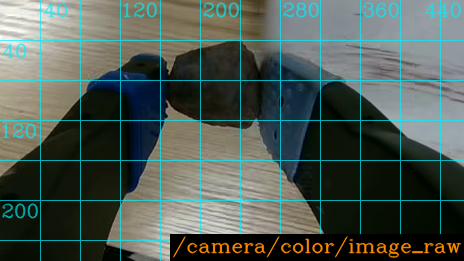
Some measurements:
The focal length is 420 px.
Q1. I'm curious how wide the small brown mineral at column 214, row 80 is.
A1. 2.9 cm

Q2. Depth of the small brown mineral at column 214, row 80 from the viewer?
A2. 12.8 cm

